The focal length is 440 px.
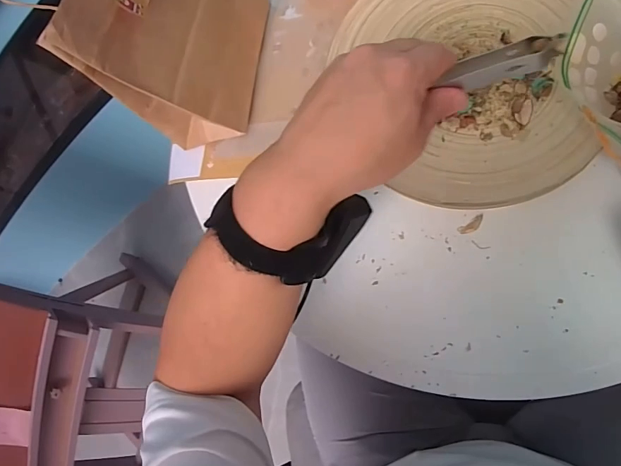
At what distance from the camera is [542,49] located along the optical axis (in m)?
0.248

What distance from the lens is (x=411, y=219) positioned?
39.7 centimetres

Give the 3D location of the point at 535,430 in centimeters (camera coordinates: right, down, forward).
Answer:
(24.5, 23.9, 42.0)

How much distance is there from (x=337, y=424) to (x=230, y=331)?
274mm

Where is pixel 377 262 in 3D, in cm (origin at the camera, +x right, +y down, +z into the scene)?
(6.3, 2.8, 40.4)

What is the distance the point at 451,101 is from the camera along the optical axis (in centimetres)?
27.1

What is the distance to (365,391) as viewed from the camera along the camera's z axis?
470 mm

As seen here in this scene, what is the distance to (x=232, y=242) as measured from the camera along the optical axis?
261 millimetres

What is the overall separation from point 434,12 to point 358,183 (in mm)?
277

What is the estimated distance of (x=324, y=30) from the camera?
1.606ft

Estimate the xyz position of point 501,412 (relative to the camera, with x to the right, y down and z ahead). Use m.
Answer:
(0.248, 0.255, 0.520)

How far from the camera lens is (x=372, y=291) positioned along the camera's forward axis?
401mm

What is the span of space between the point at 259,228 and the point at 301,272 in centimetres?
4.9

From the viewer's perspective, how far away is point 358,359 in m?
0.398

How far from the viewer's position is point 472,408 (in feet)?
1.737
